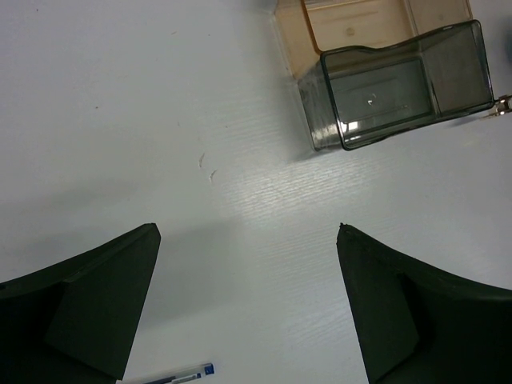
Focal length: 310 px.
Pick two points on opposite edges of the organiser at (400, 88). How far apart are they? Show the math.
Actual span ≈ 16.8 cm
Edges: (304, 109), (487, 64)
Apparent span = sqrt((487 - 304)^2 + (109 - 64)^2) = 188 px
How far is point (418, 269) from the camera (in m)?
0.088
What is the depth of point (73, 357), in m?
0.083
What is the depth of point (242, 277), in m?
0.293
